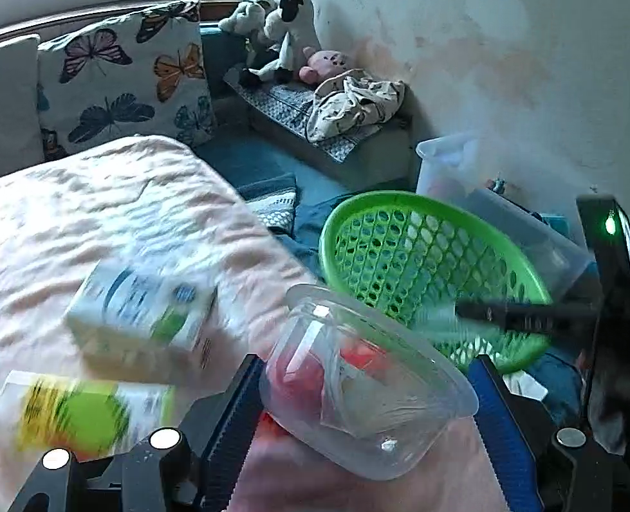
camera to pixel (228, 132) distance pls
132.3 cm
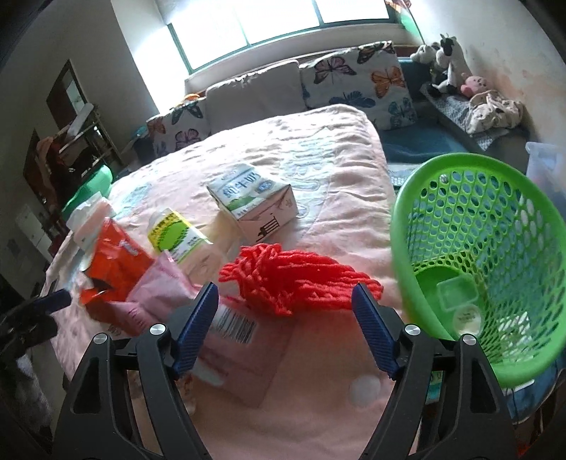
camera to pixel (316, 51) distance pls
135.6 cm
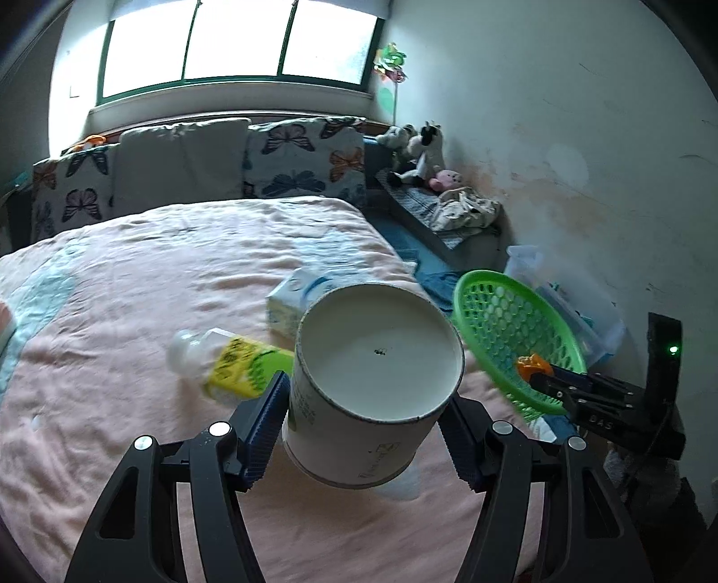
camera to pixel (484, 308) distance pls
48.1 cm
